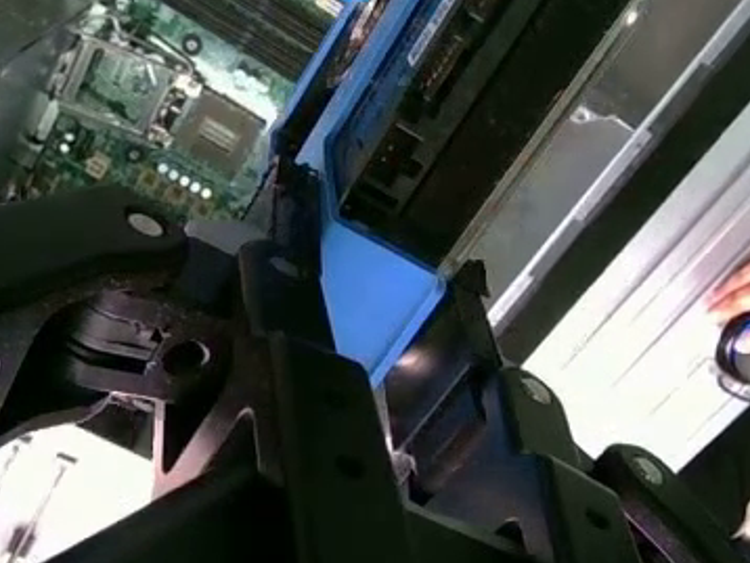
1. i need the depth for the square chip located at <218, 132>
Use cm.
Around 48.5 centimetres
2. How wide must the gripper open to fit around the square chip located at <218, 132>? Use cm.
Around 4.3 centimetres
